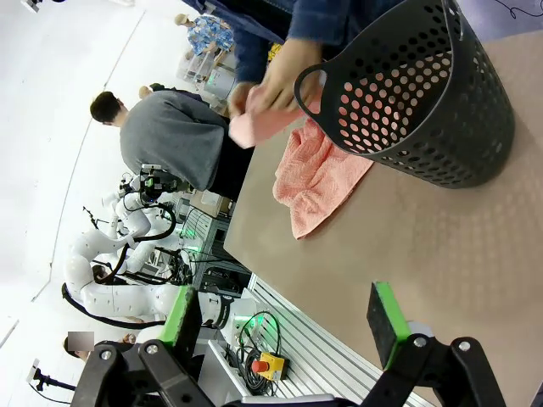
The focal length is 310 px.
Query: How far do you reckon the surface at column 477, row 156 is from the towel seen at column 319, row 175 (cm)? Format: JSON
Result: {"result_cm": 43.9}
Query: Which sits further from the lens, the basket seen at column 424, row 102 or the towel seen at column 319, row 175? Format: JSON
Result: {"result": "towel"}
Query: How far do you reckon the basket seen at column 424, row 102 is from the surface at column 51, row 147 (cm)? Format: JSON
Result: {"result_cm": 456.8}
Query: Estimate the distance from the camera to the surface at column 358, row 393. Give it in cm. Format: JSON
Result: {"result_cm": 60.4}
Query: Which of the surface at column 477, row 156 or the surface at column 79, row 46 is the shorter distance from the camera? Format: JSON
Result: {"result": "surface at column 477, row 156"}
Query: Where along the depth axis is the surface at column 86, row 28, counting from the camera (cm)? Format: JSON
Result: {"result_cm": 336.3}
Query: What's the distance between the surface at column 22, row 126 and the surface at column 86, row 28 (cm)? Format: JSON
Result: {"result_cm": 170.1}
